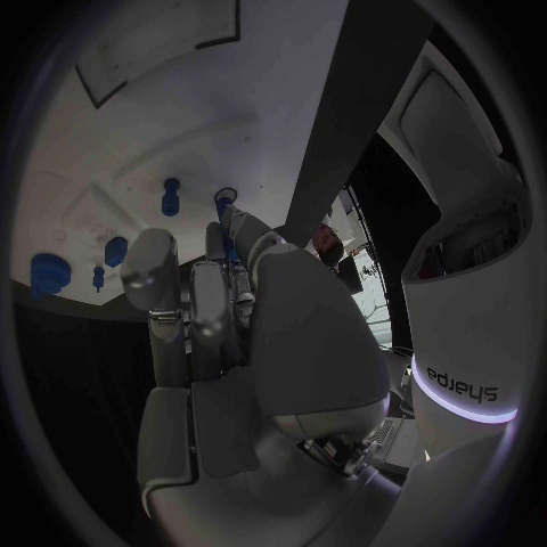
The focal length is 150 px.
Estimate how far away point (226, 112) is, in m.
0.074
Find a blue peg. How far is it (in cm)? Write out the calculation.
Position in the image: (172, 197)
Edge pixels: (170, 178), (170, 217)
Apparent size = 217 − 178 = 39 px
Real size ≈ 2.4 cm
Distance from the camera = focal length × real size ÷ apparent size = 150 × 2.4 ÷ 39 = 9.2 cm
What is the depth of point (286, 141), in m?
0.113
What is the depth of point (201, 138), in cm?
7.9
